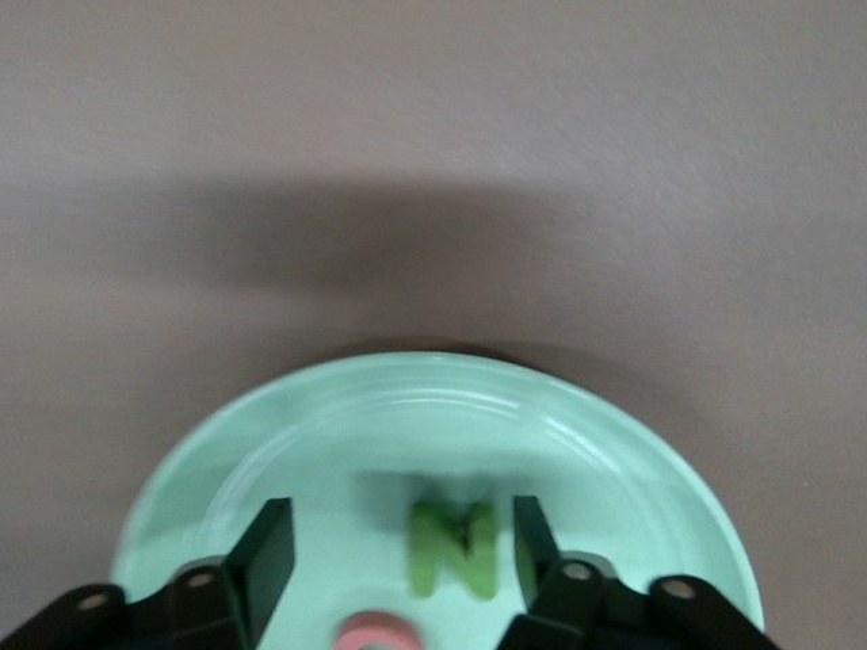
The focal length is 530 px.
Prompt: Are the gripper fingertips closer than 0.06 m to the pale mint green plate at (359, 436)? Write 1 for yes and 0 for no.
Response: 1

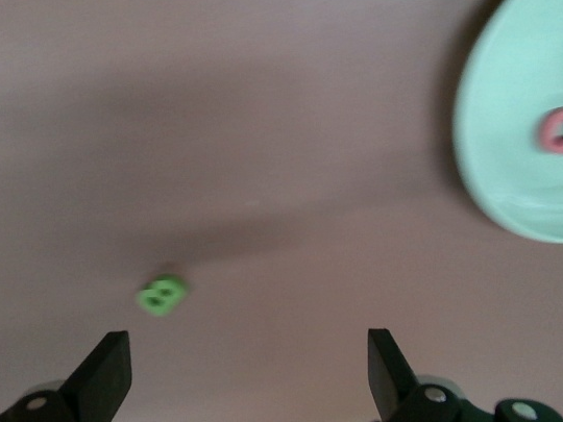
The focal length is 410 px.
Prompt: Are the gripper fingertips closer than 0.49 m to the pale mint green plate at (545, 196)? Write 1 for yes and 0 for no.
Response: 1

